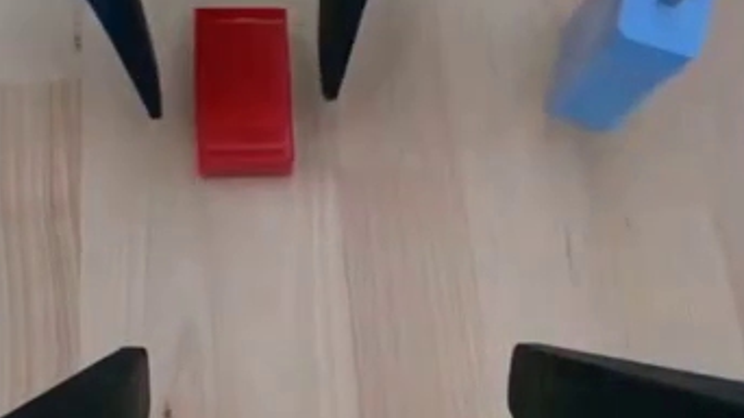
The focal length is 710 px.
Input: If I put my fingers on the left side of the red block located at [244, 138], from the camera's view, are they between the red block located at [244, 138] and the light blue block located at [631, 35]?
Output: no
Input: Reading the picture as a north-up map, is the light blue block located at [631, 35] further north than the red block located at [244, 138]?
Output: yes
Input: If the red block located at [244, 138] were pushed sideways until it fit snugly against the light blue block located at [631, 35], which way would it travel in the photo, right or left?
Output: right
